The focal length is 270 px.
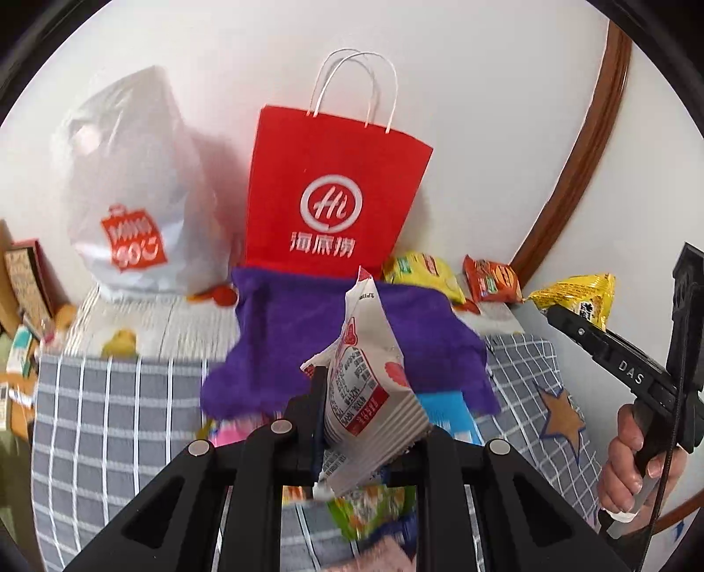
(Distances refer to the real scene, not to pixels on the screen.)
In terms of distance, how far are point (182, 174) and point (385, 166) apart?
0.825 feet

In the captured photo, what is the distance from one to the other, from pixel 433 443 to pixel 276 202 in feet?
1.112

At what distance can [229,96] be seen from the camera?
0.915 ft

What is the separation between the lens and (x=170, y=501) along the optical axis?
4.3cm

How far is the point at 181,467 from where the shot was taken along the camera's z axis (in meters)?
0.052

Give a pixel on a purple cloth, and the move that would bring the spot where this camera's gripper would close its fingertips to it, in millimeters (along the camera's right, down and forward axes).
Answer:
(308, 334), offset (-52, 6, 240)

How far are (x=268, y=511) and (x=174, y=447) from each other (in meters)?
0.250

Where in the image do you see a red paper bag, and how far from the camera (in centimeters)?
(330,188), 33.5 centimeters

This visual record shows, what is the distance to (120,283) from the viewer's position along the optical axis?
0.291 m

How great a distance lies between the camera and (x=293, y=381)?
301mm

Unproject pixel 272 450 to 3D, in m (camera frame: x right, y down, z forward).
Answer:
(-0.020, 0.038, 0.062)

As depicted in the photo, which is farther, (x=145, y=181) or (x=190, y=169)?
(x=190, y=169)

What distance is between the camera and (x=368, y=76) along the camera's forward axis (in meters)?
0.301

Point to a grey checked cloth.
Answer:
(110, 418)

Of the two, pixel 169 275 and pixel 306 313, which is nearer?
pixel 169 275

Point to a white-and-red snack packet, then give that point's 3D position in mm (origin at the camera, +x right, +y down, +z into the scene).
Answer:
[367, 378], at (6, 20, 72)

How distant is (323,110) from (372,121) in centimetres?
8.1

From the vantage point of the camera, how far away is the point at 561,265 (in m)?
0.544

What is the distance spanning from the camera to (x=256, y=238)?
0.363 metres

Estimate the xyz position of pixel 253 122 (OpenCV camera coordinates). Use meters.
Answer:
(-0.140, -0.276, 0.322)

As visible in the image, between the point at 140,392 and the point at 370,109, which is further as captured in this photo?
the point at 370,109
